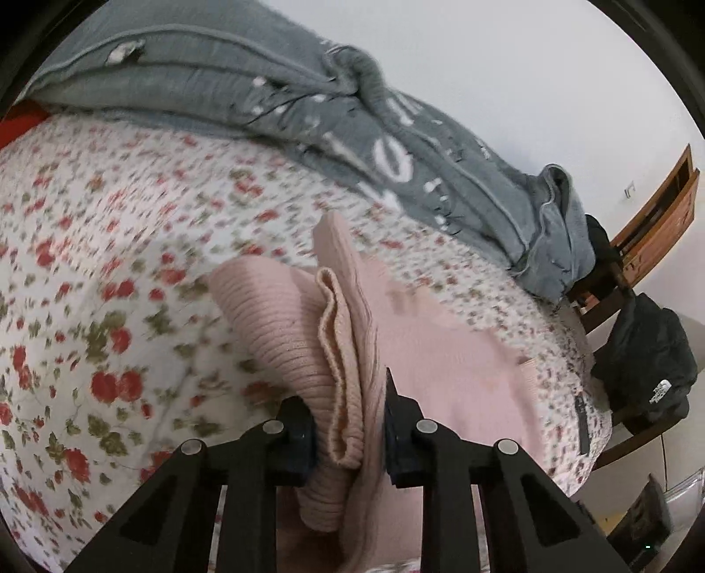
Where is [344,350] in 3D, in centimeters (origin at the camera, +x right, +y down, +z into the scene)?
(-0.1, 1.6, 9.8)

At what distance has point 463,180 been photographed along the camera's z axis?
46.6cm

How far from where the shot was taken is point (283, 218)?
317mm

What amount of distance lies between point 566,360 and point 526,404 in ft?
1.495

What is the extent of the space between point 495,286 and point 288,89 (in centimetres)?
56.3

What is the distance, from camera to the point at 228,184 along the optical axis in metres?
0.305

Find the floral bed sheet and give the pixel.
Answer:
(110,264)

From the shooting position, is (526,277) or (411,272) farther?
(526,277)

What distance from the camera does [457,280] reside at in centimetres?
44.8

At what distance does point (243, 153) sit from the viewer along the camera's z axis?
36.4 centimetres

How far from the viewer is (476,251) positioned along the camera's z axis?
572 mm

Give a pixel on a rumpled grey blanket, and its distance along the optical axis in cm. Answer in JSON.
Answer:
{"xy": [307, 110], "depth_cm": 33.7}

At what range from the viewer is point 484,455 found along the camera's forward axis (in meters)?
0.068

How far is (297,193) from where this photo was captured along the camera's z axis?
1.199ft

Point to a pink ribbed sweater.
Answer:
(439, 352)

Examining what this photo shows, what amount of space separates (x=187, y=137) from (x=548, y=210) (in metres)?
0.843

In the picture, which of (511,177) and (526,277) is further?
(511,177)

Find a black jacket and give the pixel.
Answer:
(642, 352)

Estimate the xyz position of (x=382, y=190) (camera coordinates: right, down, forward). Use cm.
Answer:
(6.2, -21.1, 45.8)

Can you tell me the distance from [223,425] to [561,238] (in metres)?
0.824

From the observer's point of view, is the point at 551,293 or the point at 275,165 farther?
the point at 551,293
